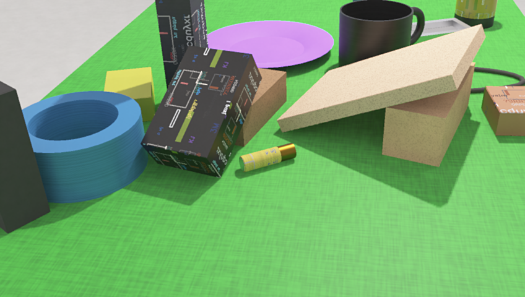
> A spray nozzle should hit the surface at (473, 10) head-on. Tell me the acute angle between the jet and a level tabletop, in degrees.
0°.
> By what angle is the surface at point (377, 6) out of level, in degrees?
90°.
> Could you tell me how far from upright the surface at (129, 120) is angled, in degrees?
90°.
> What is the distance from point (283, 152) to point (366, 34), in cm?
20 cm.
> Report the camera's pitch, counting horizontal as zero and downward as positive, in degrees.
31°.
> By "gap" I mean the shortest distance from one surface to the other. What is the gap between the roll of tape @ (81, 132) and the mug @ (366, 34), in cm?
26 cm.
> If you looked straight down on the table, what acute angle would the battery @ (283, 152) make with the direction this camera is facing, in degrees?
66°.
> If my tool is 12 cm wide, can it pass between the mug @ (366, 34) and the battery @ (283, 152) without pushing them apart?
Yes.
